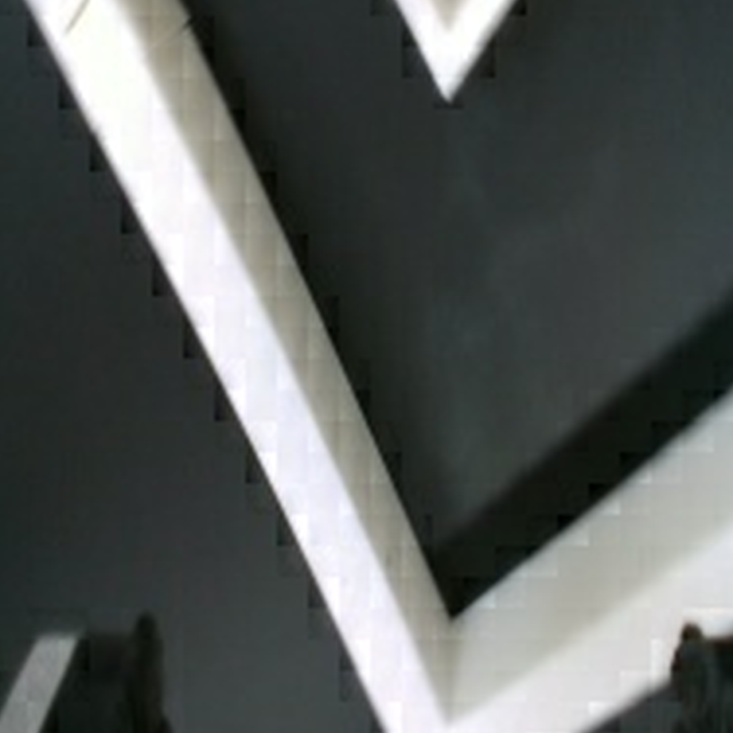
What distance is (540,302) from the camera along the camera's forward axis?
0.197 meters

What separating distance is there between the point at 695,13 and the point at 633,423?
74mm

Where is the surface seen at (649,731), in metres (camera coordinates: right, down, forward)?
(0.108, 0.078, 0.235)

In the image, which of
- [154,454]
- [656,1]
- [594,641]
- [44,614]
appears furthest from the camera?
[44,614]

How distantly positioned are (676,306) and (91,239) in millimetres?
191

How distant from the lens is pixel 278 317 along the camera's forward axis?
18.5 cm

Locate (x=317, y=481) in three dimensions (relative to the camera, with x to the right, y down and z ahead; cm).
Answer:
(-1.5, 2.0, 19.3)

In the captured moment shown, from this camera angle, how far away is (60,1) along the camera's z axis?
0.164m

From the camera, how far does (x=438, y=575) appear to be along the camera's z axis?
0.747 ft

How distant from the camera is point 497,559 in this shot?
8.78 inches

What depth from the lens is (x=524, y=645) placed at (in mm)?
204

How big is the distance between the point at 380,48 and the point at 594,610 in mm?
118

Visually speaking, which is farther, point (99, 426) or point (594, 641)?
point (99, 426)

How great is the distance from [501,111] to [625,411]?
71 mm

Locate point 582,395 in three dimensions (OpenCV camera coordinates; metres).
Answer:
(0.072, 0.005, 0.203)

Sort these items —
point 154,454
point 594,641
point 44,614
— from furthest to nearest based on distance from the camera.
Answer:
1. point 44,614
2. point 154,454
3. point 594,641

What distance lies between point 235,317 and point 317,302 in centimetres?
3.3

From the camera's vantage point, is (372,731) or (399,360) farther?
(372,731)

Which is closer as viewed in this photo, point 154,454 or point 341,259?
point 341,259

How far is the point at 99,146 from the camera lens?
0.202 meters

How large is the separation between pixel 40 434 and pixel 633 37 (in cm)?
21.9

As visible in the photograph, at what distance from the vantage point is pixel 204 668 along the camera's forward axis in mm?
255

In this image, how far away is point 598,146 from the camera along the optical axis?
0.596ft
